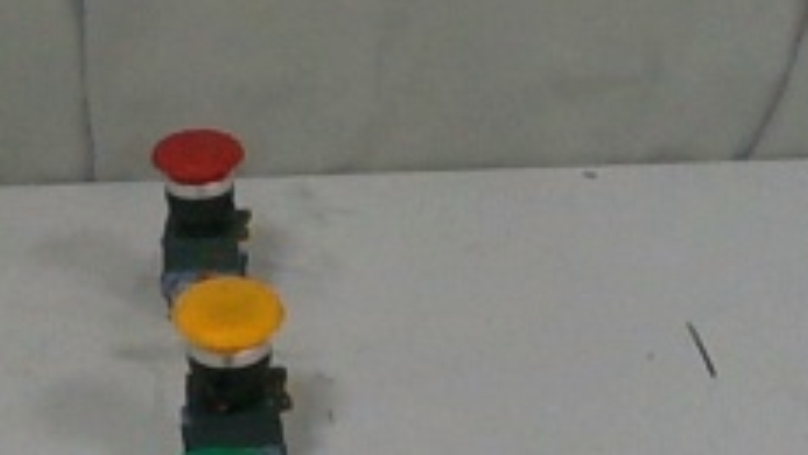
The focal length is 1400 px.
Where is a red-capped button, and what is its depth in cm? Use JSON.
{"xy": [201, 152], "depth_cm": 57.3}
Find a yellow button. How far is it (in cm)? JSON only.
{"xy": [225, 316], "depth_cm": 47.4}
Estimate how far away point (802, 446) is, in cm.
52.0
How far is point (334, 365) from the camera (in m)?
0.571
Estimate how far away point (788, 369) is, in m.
0.560
